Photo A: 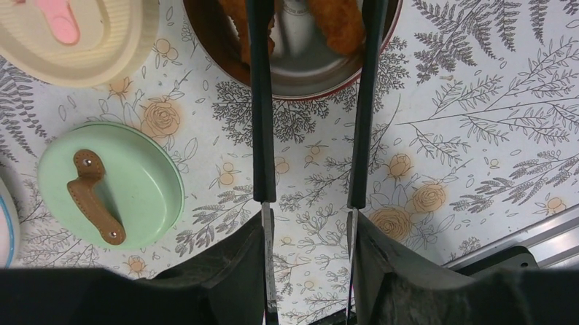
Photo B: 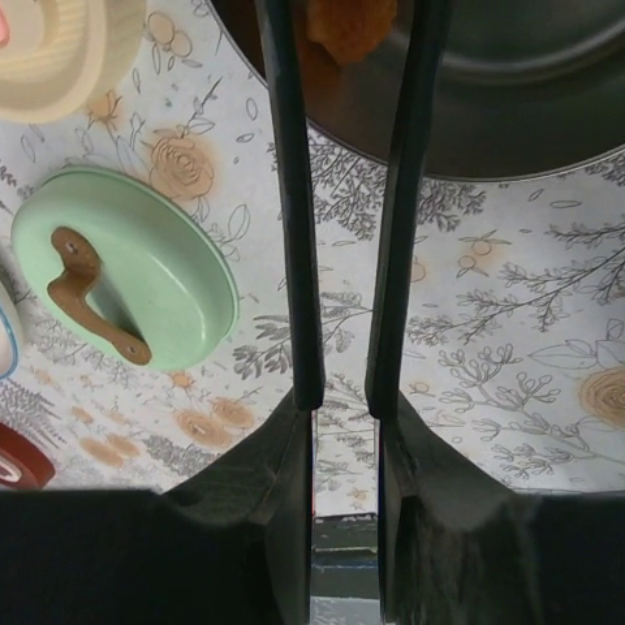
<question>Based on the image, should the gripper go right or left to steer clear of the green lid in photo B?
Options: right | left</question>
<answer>right</answer>
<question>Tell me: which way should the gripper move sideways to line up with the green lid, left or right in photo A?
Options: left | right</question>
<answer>left</answer>
